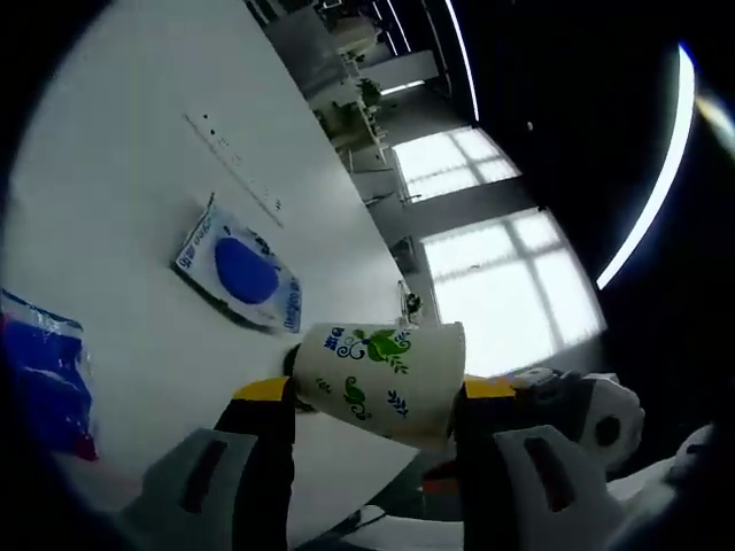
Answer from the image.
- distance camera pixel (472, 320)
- Close to 89.7 inches.
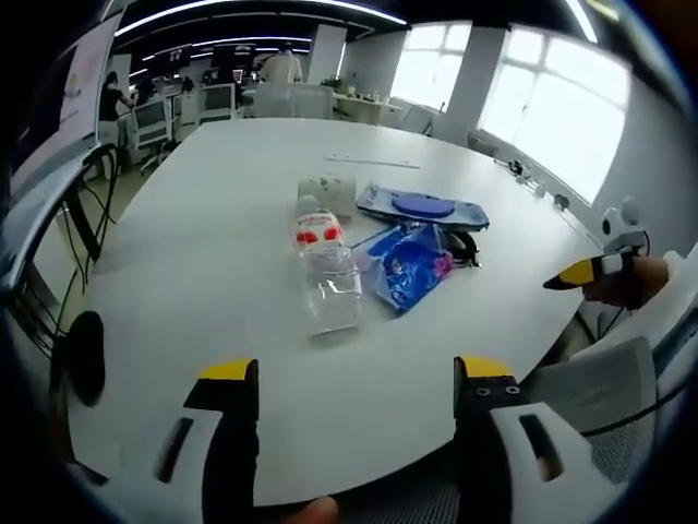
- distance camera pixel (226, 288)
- Close to 8.4 inches.
